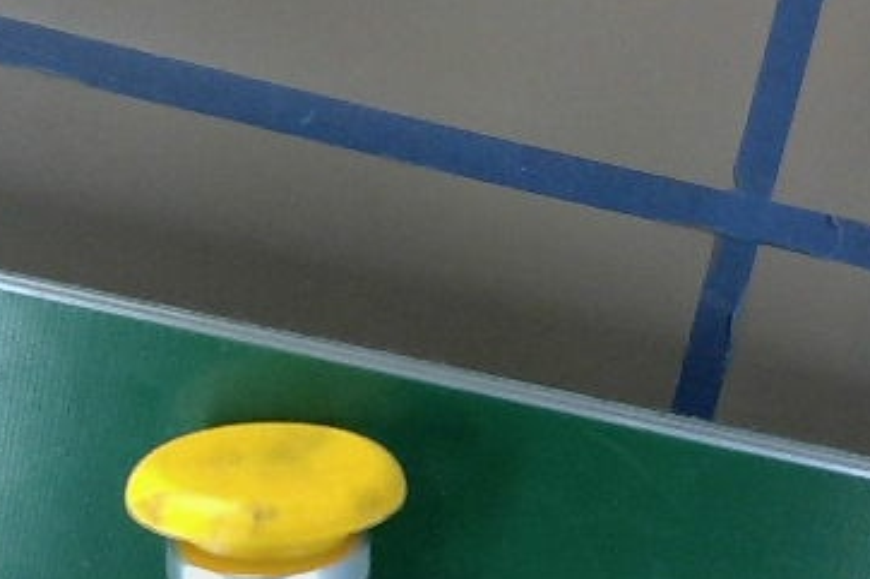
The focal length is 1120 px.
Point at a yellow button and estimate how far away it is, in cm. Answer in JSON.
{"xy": [260, 496], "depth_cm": 16.4}
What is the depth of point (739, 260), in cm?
25.1
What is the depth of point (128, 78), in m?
0.241
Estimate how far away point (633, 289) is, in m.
0.251
